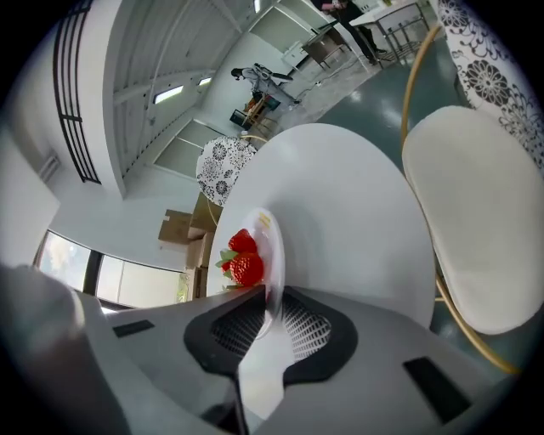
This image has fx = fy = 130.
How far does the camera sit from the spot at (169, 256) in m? Approx. 1.93m.
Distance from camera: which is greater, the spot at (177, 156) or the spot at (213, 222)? The spot at (177, 156).
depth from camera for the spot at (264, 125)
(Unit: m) Approx. 3.34m.
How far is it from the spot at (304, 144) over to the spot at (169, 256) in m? Approx. 2.72m.
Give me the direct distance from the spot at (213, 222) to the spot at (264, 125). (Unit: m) Approx. 3.23m.
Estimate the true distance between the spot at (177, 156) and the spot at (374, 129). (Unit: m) Approx. 4.06m.
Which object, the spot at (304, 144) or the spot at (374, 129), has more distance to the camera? The spot at (374, 129).
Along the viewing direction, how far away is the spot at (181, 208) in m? Approx. 2.43m.
